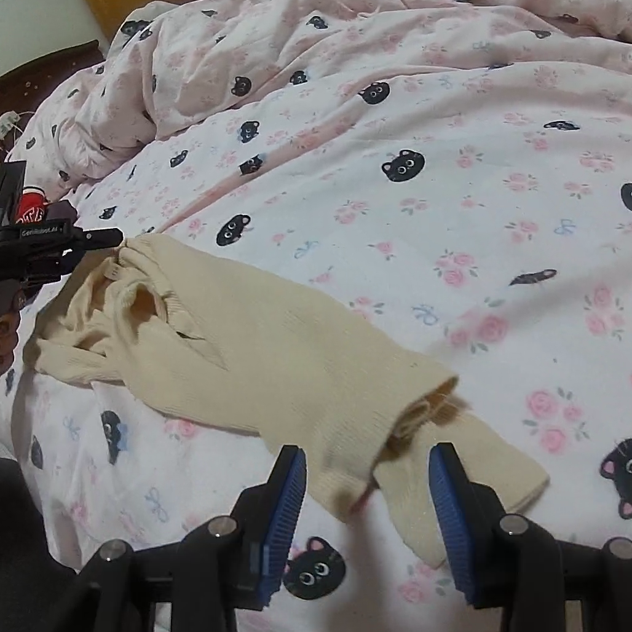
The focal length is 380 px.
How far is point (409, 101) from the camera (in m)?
0.306
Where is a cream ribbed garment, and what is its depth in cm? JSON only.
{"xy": [224, 343], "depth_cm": 20.4}
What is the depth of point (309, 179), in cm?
29.1
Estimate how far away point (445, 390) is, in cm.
15.4
